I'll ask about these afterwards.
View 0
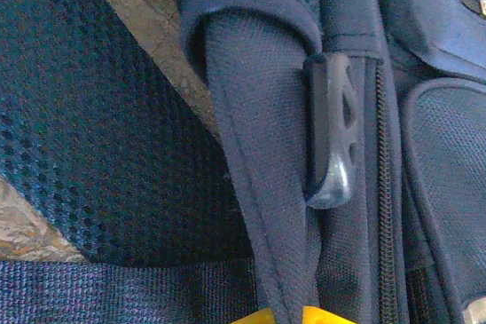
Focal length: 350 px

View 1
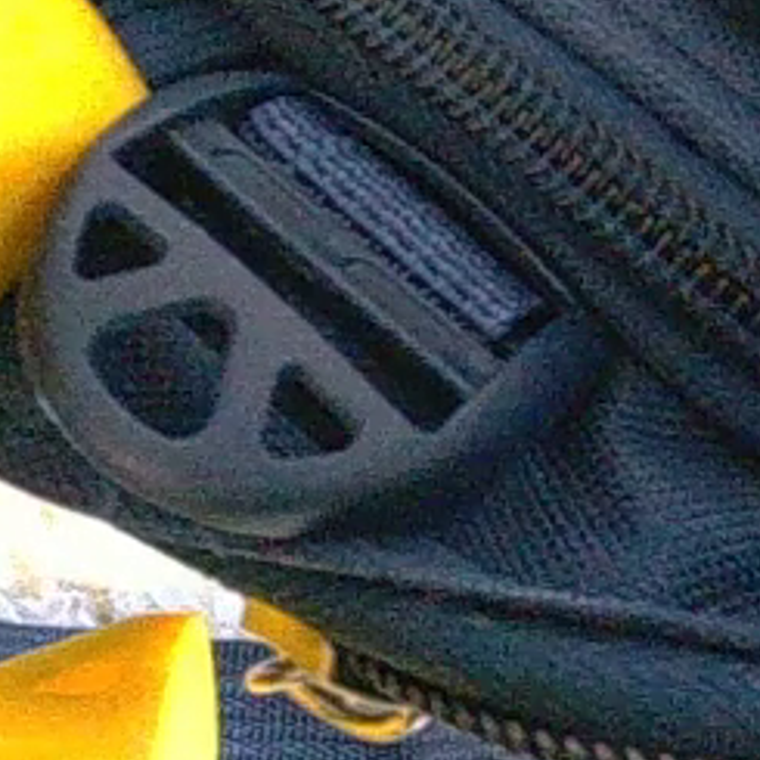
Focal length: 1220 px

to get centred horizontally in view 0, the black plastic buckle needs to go left.
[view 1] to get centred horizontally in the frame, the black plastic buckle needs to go right.
